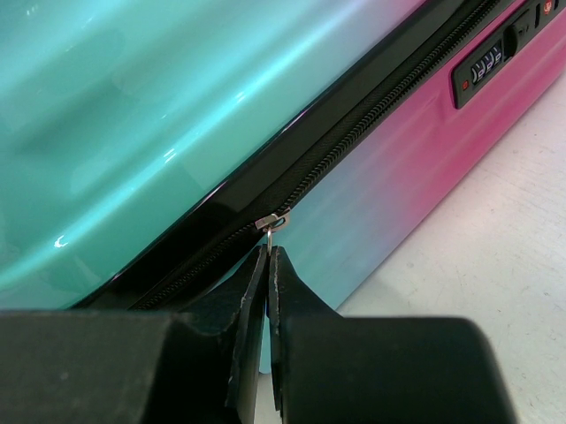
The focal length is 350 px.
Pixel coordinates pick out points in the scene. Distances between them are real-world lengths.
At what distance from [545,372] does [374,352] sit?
17.1cm

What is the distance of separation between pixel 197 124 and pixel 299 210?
5.6cm

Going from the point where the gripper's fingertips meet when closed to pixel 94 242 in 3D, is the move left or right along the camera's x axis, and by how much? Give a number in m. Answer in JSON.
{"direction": "left", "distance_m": 0.055}

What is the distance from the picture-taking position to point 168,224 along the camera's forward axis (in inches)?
4.72

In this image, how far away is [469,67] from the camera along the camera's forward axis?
15.9 centimetres

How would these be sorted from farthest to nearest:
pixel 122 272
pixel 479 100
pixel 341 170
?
pixel 479 100, pixel 341 170, pixel 122 272

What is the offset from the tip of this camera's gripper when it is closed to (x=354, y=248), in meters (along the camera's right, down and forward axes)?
(0.045, 0.001, 0.042)

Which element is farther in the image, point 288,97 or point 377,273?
point 377,273

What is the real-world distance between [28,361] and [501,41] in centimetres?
20.6

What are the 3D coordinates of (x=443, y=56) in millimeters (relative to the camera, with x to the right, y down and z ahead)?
(66, -67, 142)

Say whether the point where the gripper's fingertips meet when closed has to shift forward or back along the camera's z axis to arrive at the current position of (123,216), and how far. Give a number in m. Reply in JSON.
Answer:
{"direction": "back", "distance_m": 0.037}

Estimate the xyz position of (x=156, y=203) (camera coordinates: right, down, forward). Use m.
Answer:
(-0.042, -0.005, 0.116)

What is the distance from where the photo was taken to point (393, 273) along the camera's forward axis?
8.42 inches

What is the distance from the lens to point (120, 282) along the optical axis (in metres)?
0.117

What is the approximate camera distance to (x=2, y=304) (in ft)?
0.343

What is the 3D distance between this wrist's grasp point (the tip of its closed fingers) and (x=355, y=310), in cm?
8.9

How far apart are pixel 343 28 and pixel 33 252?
12.8 cm

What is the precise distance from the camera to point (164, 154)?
0.115m

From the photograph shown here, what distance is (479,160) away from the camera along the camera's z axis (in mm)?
235

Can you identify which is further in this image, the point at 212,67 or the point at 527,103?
the point at 527,103

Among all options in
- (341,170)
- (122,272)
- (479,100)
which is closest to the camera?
(122,272)

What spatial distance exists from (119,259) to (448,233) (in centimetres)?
18.4

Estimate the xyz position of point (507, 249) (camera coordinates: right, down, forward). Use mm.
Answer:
(125, 18, 191)

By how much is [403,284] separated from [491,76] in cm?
12.0

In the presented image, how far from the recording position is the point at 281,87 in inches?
4.76

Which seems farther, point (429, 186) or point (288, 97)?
point (429, 186)

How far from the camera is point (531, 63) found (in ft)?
0.678
